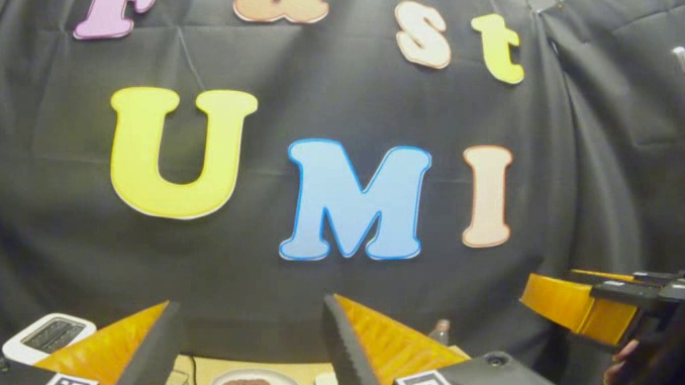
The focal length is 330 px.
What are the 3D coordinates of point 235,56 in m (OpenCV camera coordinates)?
(-0.243, -0.377, 0.685)

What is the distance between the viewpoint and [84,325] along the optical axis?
473mm

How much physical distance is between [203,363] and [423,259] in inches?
26.58

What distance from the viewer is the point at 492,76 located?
2.917ft

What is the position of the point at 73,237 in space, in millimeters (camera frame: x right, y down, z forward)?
(-642, 150, 581)

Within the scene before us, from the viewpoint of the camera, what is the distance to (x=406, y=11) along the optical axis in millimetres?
803

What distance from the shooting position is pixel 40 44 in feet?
1.61

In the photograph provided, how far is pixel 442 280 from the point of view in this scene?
0.89m

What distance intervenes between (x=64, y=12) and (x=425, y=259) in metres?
1.31

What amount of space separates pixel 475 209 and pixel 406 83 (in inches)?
17.50

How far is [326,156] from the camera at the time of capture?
2.474 feet

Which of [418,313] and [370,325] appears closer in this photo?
[370,325]

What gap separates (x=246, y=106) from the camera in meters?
0.69

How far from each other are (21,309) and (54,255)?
0.30m

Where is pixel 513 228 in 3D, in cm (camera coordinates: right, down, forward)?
(58.1, 14.4, 95.8)

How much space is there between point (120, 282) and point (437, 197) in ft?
2.82

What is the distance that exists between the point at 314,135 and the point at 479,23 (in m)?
0.73

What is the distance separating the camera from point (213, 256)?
70.2 cm

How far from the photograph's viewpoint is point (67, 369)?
0.06m

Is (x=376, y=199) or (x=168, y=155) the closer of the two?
(x=168, y=155)

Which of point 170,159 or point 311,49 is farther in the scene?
point 311,49
